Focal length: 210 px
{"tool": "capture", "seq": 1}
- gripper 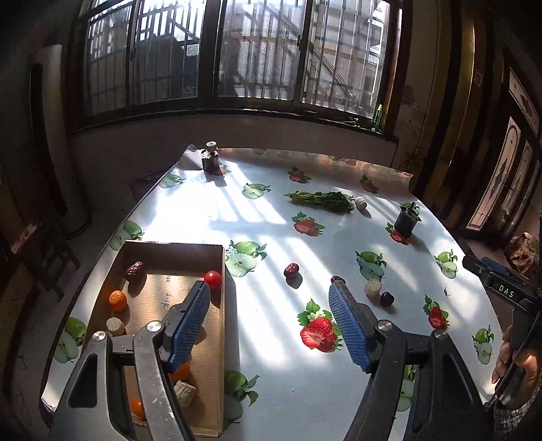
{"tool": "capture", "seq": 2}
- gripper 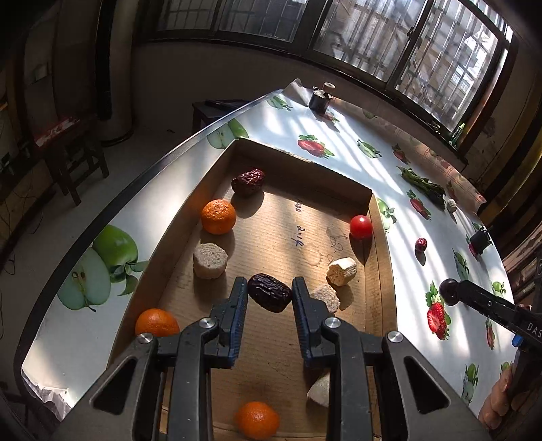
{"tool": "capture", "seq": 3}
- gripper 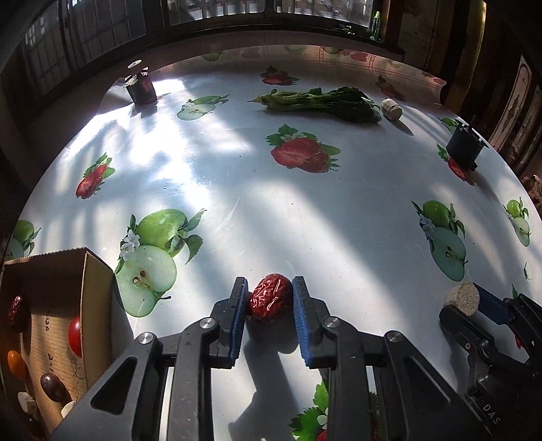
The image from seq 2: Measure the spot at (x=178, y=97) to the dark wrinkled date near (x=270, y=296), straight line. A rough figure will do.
I'd say 1717 mm.

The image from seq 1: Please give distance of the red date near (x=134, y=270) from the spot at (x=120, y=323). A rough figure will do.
Straight line: 99 mm.

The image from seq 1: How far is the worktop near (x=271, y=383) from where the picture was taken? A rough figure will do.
The depth is 217 mm.

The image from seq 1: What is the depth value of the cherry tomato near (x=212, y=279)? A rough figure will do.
310 mm from the camera.

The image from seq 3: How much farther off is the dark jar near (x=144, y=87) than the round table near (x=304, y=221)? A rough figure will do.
My estimate is 144 mm.

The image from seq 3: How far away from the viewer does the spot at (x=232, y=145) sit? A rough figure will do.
Roughly 208 mm from the viewpoint.

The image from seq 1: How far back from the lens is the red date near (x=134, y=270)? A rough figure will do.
296 mm, roughly.

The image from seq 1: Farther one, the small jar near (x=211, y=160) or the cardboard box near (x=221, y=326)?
The small jar is the farther one.

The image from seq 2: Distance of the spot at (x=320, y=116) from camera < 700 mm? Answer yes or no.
Yes

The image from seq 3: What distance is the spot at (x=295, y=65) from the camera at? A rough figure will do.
The spot at (x=295, y=65) sits about 348 mm away.

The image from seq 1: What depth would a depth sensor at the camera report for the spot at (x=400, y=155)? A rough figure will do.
Roughly 1280 mm from the viewpoint.

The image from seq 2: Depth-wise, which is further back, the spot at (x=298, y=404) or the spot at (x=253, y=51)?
The spot at (x=253, y=51) lies farther out.

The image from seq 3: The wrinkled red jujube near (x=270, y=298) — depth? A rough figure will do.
106 mm.

